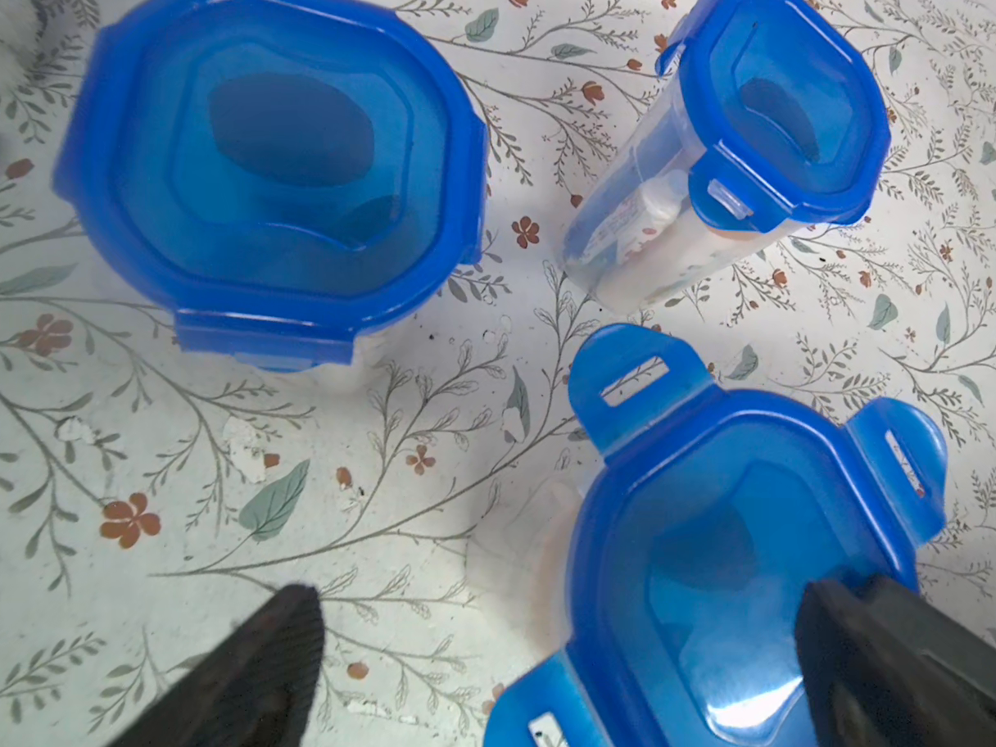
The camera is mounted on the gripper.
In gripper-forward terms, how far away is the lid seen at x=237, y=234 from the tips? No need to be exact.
0.05 m
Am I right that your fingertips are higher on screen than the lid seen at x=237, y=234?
No
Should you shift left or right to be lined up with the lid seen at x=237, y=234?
Left
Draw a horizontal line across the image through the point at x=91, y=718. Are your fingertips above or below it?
Above
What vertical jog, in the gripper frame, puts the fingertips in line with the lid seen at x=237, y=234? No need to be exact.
Up by 0.05 m
